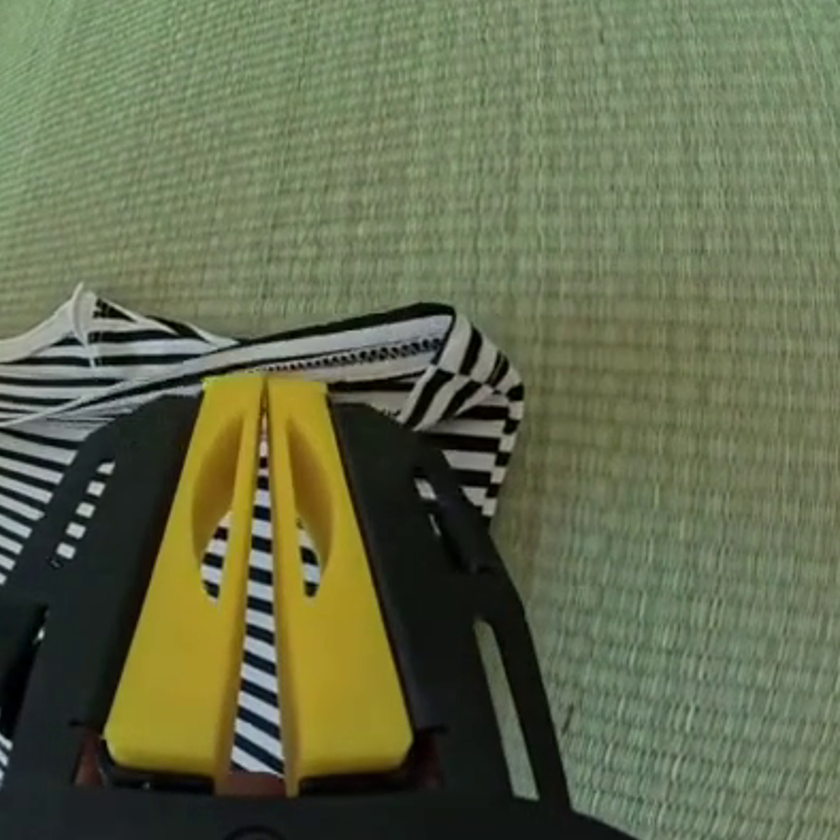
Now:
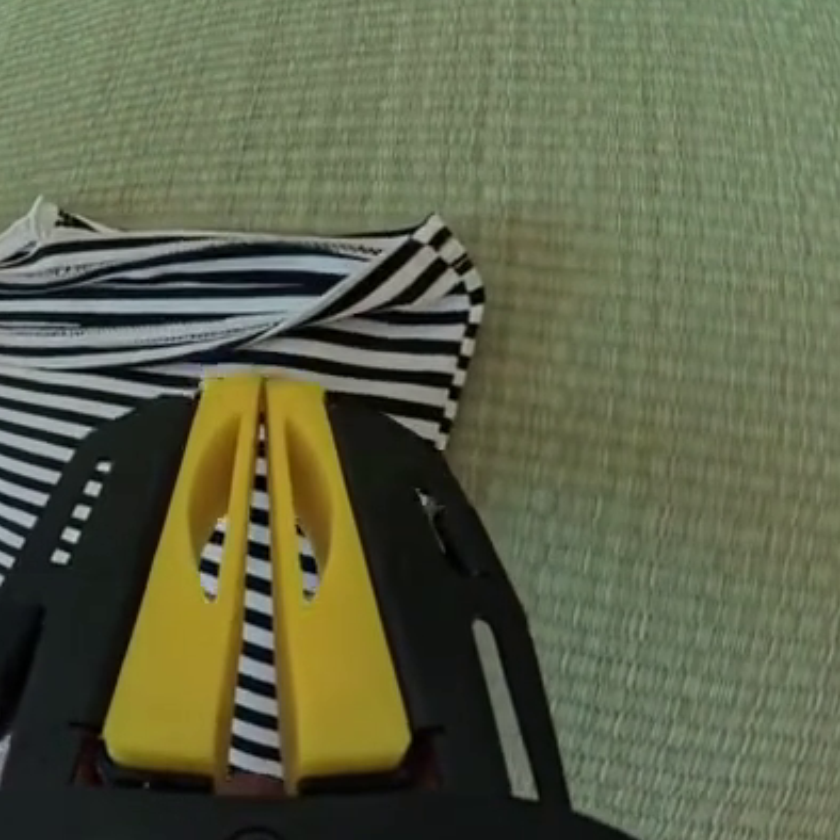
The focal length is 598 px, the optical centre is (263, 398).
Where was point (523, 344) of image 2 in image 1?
[564, 430]
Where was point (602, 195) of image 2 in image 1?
[644, 259]
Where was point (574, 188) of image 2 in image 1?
[614, 254]
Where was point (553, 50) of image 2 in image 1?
[583, 96]
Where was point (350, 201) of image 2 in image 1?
[382, 280]
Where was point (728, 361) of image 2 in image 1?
[783, 437]
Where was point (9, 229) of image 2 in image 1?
[53, 315]
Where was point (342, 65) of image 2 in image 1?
[366, 131]
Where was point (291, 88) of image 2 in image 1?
[316, 160]
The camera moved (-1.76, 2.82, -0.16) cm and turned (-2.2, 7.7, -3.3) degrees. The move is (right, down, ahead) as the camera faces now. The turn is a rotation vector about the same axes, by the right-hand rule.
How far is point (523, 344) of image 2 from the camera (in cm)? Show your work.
Same point in image 1: (564, 430)
Lens distortion: too large to triangulate
Estimated depth: about 20.4 cm
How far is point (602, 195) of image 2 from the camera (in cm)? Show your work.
Same point in image 1: (644, 259)
Lens distortion: too large to triangulate
Estimated depth: about 19.9 cm
